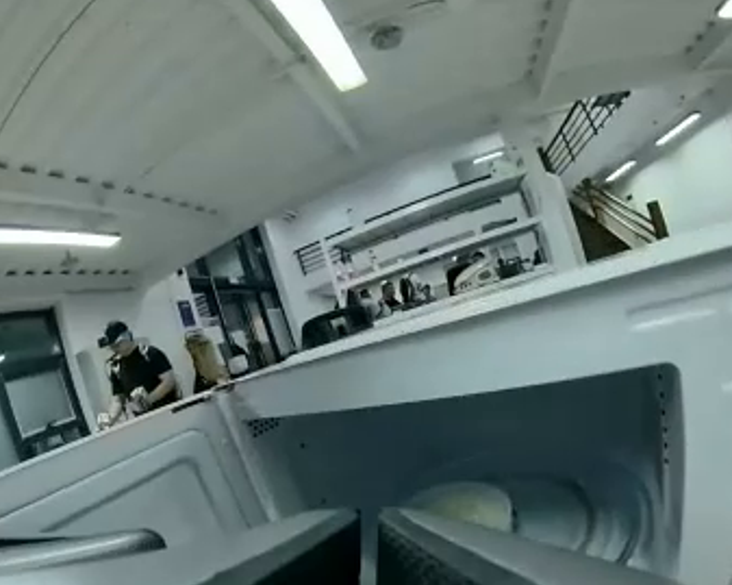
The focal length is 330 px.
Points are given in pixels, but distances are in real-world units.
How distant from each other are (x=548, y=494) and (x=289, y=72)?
246.1cm

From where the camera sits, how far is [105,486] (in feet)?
0.520

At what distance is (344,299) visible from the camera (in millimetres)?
2960

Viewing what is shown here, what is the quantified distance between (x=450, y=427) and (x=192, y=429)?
1.059ft

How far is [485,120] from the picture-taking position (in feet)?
10.174

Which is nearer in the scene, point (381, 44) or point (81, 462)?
point (81, 462)

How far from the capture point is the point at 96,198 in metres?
2.416

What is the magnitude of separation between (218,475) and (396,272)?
9.473ft

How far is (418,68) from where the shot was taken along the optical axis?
2559 millimetres

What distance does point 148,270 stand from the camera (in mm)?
4156

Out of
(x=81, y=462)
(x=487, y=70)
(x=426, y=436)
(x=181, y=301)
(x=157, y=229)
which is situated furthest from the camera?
(x=181, y=301)

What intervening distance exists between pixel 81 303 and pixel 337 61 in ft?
13.740

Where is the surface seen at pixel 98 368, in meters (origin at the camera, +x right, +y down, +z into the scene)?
(-3.052, 0.756, 3.088)

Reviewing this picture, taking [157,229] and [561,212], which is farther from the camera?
[157,229]

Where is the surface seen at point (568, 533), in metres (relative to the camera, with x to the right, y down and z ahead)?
(0.172, 0.196, 0.203)

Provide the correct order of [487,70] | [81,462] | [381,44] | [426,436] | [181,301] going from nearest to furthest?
[81,462]
[426,436]
[381,44]
[487,70]
[181,301]

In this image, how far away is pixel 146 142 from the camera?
7.436 ft

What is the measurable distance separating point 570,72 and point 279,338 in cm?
505.6

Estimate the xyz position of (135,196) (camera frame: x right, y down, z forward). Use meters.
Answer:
(-2.187, -0.981, 2.807)

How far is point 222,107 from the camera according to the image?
90.22 inches

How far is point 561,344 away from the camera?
10.6 centimetres

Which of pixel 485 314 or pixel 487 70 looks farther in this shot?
pixel 487 70

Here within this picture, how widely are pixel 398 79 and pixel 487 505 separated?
3.136 meters
